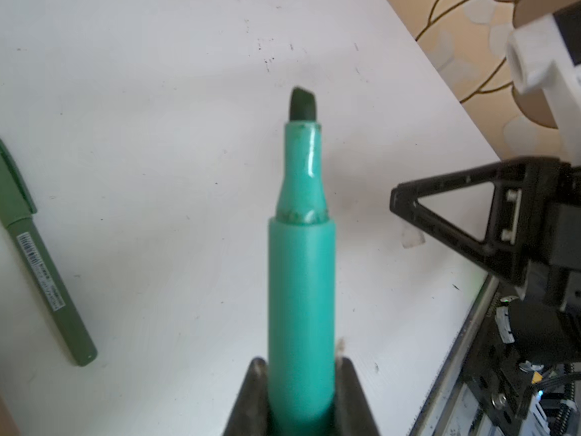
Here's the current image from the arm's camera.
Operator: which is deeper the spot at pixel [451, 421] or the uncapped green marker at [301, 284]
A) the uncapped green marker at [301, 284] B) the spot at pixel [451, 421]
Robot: B
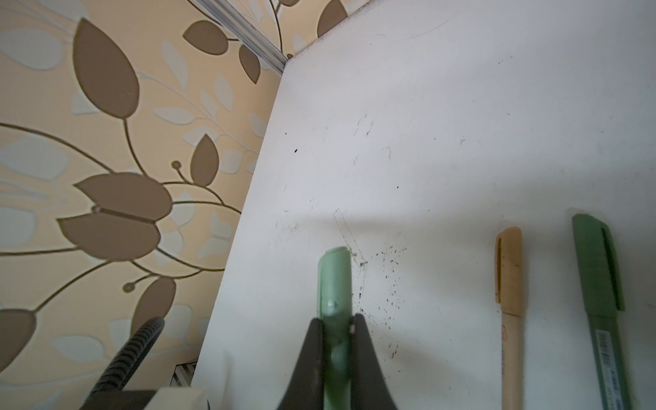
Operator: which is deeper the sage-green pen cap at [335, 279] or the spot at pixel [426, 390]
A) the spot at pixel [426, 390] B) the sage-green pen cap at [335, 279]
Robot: A
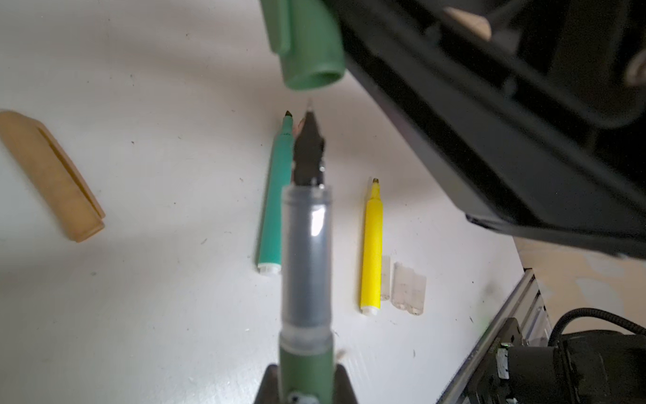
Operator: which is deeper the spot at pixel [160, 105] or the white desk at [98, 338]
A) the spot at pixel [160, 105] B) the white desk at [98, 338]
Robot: A
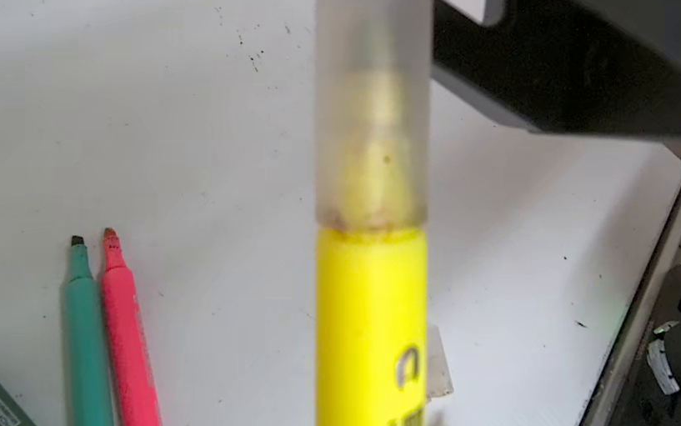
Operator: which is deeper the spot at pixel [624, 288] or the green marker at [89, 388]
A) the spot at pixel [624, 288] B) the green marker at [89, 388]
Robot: A
